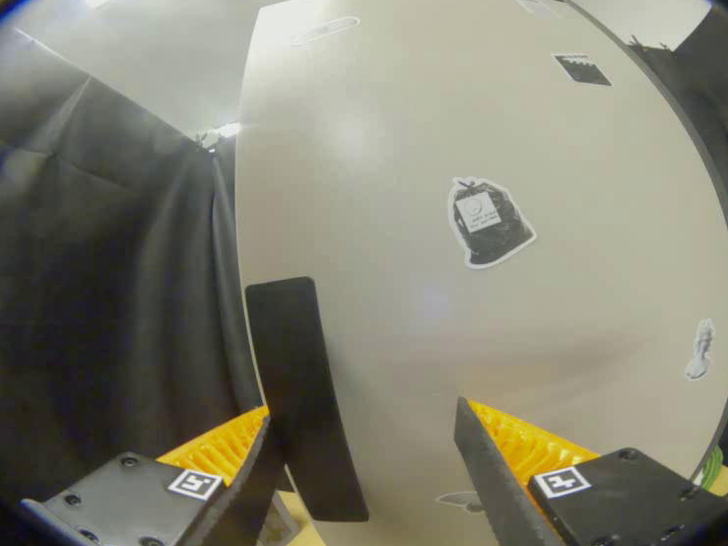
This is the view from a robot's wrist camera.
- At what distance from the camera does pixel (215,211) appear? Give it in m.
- 0.927m from the camera.
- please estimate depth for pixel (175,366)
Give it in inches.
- It's 26.8in away.
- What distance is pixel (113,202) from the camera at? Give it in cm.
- The camera is 58.1cm from pixel (113,202).
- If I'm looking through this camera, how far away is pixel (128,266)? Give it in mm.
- Somewhere near 623mm.
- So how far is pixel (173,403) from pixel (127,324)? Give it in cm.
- Around 24.5cm.
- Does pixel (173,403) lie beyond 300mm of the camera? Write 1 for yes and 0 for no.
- 1
